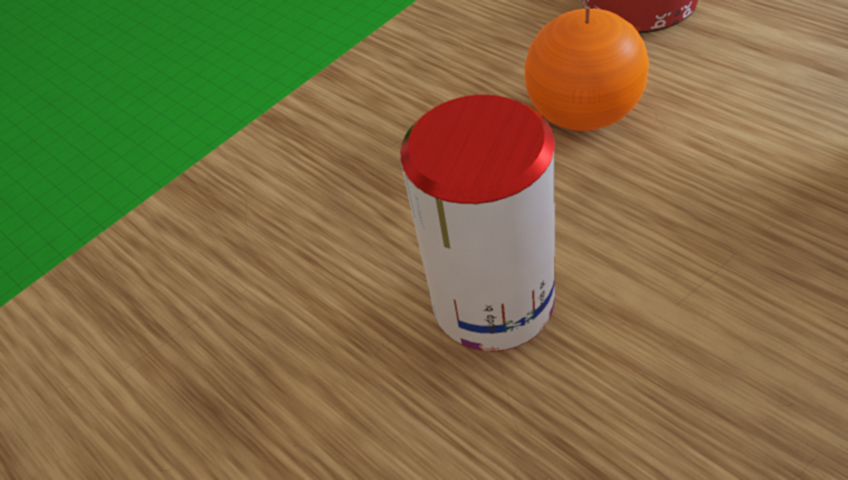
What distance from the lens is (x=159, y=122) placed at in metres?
1.80

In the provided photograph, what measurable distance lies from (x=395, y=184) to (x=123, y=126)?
1536 millimetres

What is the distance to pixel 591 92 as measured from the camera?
436mm

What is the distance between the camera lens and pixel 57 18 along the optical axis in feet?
7.18

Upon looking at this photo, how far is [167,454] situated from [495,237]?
203 millimetres

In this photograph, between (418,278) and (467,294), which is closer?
(467,294)

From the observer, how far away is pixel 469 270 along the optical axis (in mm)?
332

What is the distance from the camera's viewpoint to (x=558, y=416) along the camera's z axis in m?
0.36

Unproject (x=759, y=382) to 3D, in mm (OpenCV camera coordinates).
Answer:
(162, 69, 357)

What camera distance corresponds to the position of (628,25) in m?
0.45

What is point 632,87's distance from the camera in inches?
17.40

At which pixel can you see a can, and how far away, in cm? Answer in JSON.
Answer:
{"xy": [484, 217], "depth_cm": 30.4}

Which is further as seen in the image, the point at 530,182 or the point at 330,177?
the point at 330,177

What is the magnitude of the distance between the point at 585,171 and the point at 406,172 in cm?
18.4

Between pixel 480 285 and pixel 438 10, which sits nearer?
pixel 480 285

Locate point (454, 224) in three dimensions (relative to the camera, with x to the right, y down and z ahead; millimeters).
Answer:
(13, -6, 310)

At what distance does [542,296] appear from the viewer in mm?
365

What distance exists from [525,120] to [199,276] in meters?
0.23
